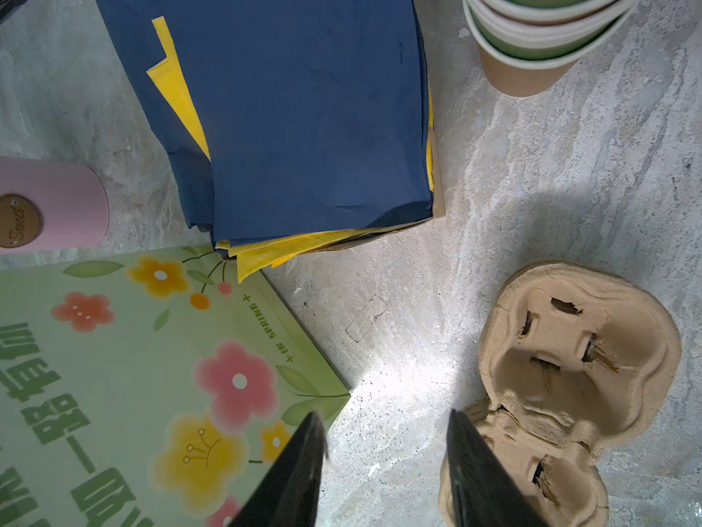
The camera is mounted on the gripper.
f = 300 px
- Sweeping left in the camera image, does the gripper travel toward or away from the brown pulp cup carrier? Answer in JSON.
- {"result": "away from"}
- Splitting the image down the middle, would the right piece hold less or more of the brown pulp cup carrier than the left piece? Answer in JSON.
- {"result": "more"}
